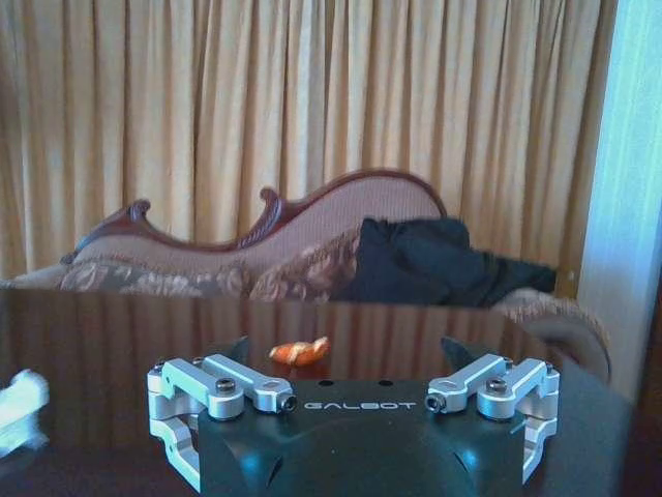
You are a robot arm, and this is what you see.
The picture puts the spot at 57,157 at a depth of 2.2 m.
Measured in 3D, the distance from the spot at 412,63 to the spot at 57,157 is 2.0 m.
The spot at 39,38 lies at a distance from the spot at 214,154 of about 1.1 m.
